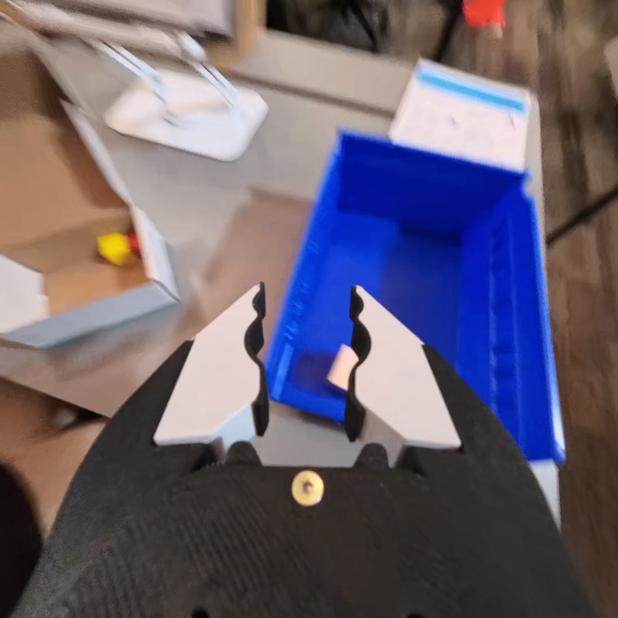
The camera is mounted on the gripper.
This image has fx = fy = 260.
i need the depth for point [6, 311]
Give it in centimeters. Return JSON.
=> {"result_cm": 27.7}
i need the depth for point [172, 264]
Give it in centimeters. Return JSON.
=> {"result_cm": 33.8}
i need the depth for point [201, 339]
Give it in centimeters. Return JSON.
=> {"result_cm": 9.3}
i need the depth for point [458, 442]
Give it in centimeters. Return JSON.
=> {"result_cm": 6.2}
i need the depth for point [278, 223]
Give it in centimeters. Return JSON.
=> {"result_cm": 36.9}
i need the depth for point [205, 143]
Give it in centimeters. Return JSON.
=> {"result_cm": 41.7}
